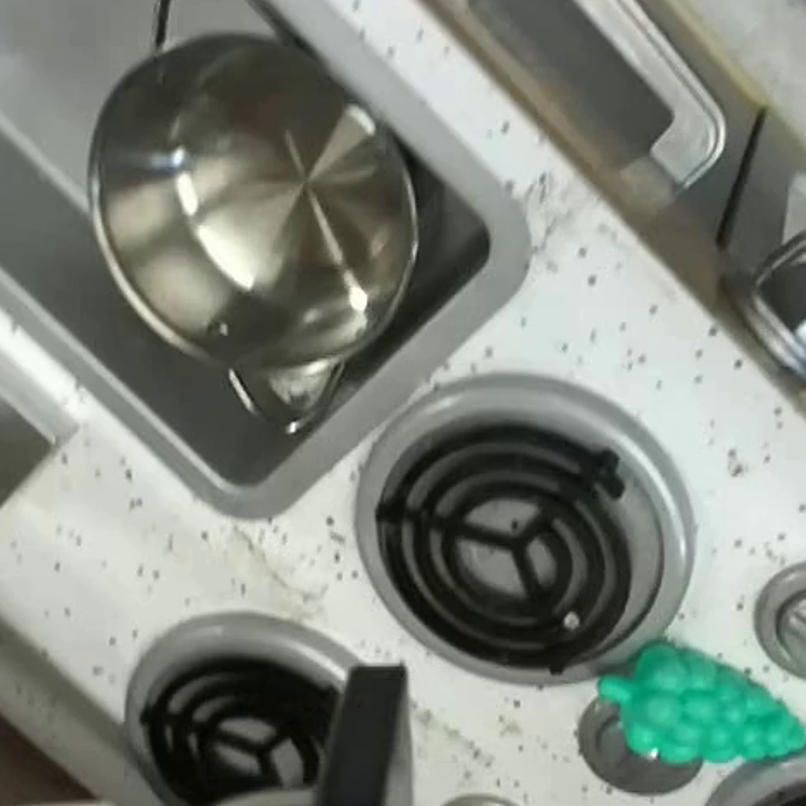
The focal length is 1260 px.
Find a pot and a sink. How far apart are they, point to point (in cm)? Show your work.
Pot: at (252, 195), depth ≈ 48.1 cm
Sink: at (2, 40), depth ≈ 51.8 cm
Gap in the image plane ≈ 13.3 cm
Depth gap = 51.8 - 48.1 = 3.7 cm
Straight-line distance = √(gap in the image plane² + depth gap²) = √(13.3² + 3.7²) = 13.8 cm
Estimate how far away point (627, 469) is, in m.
0.473
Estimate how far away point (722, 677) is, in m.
0.497
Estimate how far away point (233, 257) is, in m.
0.493
